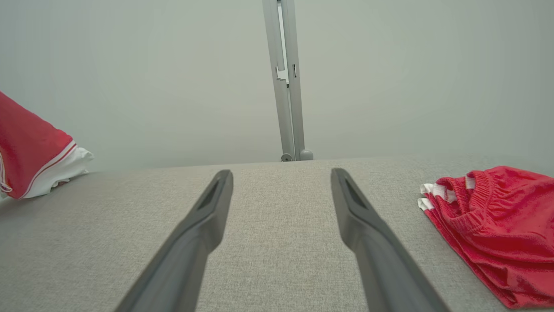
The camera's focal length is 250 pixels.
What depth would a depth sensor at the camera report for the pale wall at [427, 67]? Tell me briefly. Roughly 641 millimetres.
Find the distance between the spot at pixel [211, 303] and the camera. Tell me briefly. 222 millimetres from the camera.
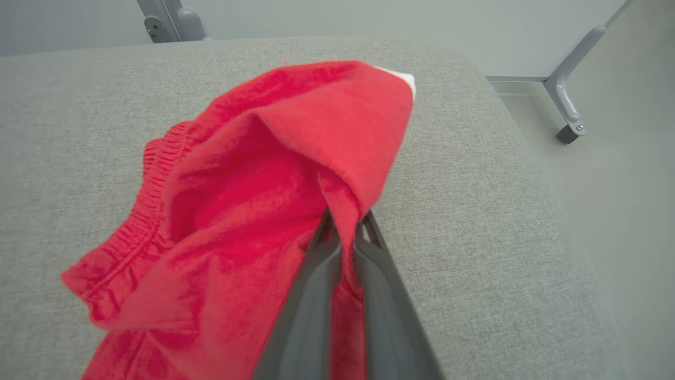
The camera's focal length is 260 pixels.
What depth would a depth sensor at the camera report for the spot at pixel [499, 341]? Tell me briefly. Roughly 156 millimetres.
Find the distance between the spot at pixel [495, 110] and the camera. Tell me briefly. 249 millimetres from the camera.
